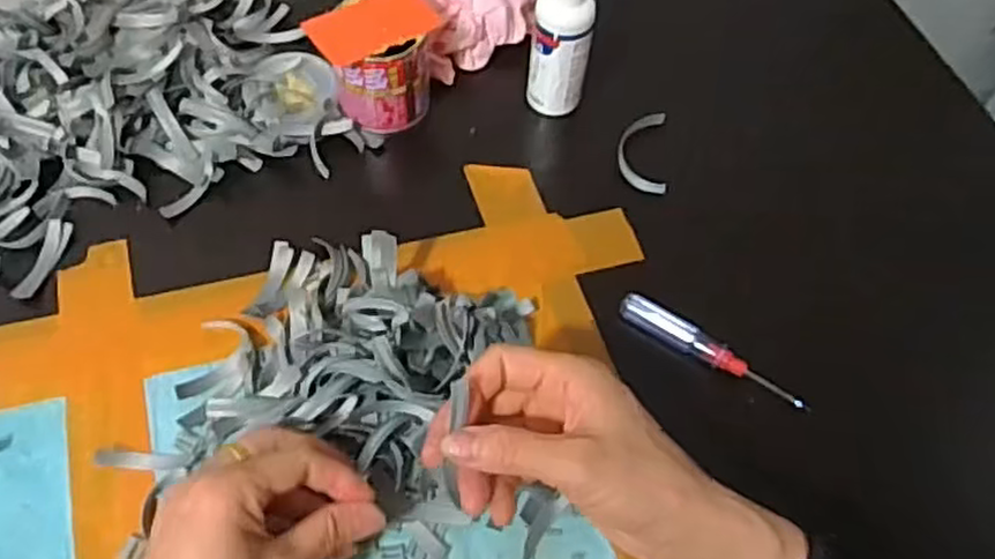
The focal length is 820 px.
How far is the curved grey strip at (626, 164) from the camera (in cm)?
58.1
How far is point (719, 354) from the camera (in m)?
0.482
